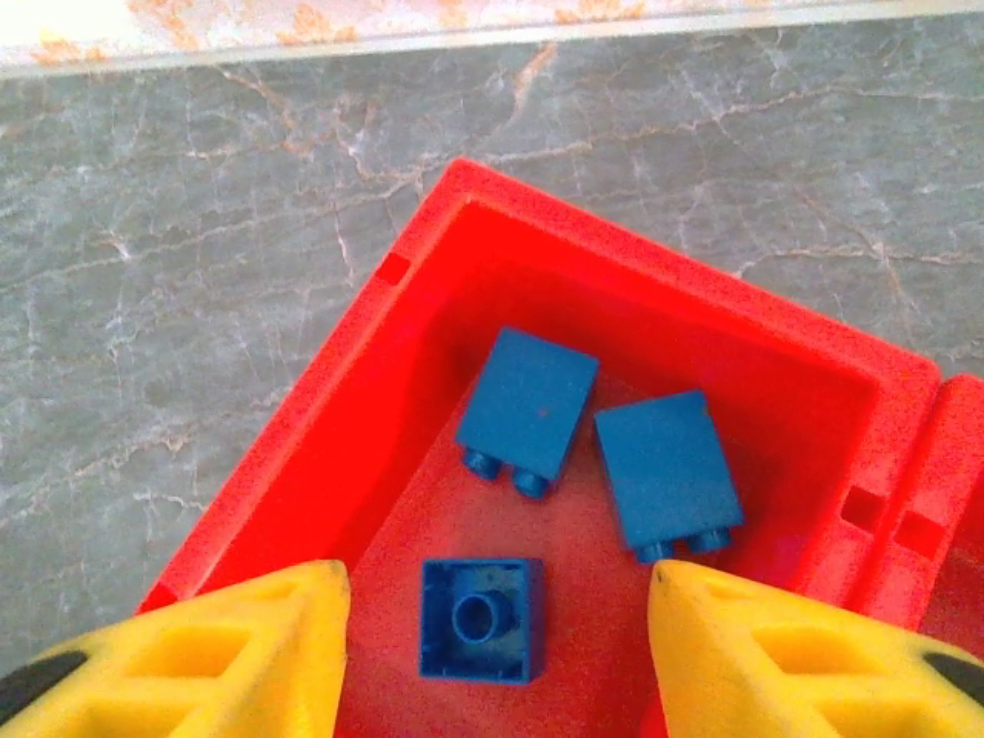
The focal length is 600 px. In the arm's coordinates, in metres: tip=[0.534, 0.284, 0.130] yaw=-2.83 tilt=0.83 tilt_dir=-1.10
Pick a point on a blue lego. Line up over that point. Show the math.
Blue lego: at (483, 606)
Where the gripper would land: (553, 591)
Gap right in the picture ≈ -0.018 m
Gap up in the picture ≈ -0.004 m
Picture right, in the arm's axes = (cos(yaw), sin(yaw)) = (cos(-2.83), sin(-2.83)) = (-0.952, -0.307)
Picture up, in the arm's axes = (-sin(yaw), cos(yaw)) = (0.307, -0.952)
Move = gap right × picture right + gap up × picture up = -0.018 × (-0.952, -0.307) + (-0.004) × (0.307, -0.952) = (0.016, 0.009) m
New position = tip + move = (0.534, 0.284) + (0.016, 0.009) = (0.550, 0.293) m
Distance to move = √(0.016² + 0.009²) = 0.018 m
Lined up to begin with (within 0.02 m)? 0.018 < 0.02, so yes
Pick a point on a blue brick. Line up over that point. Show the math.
Blue brick: at (531, 392)
Where the gripper would land: (553, 591)
Gap right in the picture ≈ -0.002 m
Gap up in the picture ≈ 0.054 m
Picture right, in the arm's axes = (cos(yaw), sin(yaw)) = (cos(-2.83), sin(-2.83)) = (-0.952, -0.307)
Picture up, in the arm's axes = (-sin(yaw), cos(yaw)) = (0.307, -0.952)
Move = gap right × picture right + gap up × picture up = -0.002 × (-0.952, -0.307) + 0.054 × (0.307, -0.952) = (0.018, -0.051) m
New position = tip + move = (0.534, 0.284) + (0.018, -0.051) = (0.552, 0.233) m
Distance to move = √(0.018² + (-0.051)²) = 0.054 m
Lined up to begin with (within 0.02 m)? 0.054 ≥ 0.02, so no
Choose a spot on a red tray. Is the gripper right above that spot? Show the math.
Red tray: at (354, 475)
Where the gripper would land: (553, 591)
Gap right in the picture ≈ -0.051 m
Gap up in the picture ≈ 0.030 m
Picture right, in the arm's axes = (cos(yaw), sin(yaw)) = (cos(-2.83), sin(-2.83)) = (-0.952, -0.307)
Picture up, in the arm's axes = (-sin(yaw), cos(yaw)) = (0.307, -0.952)
Move = gap right × picture right + gap up × picture up = -0.051 × (-0.952, -0.307) + 0.030 × (0.307, -0.952) = (0.058, -0.013) m
New position = tip + move = (0.534, 0.284) + (0.058, -0.013) = (0.592, 0.271) m
Distance to move = √(0.058² + (-0.013)²) = 0.059 m
Lined up (within 0.02 m)? 0.059 ≥ 0.02, so no
